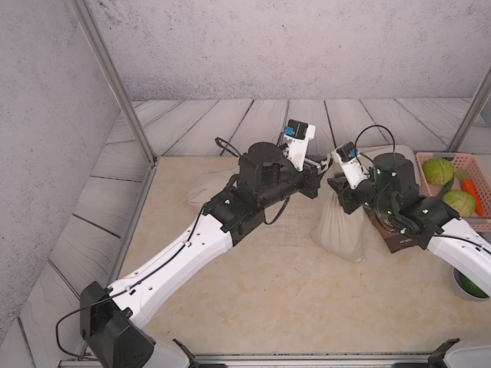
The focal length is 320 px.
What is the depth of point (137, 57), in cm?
96.5
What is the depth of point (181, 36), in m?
0.92
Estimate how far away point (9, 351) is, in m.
0.63
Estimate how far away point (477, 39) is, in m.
0.93
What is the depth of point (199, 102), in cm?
109.2
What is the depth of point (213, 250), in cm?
48.9
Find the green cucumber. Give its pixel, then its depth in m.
(447, 186), 1.117 m
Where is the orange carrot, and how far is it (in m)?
(468, 185), 1.104 m
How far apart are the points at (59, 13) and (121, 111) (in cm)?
34.3
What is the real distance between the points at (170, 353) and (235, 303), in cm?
31.4
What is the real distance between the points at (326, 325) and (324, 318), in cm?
1.7
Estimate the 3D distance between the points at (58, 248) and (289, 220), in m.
0.63
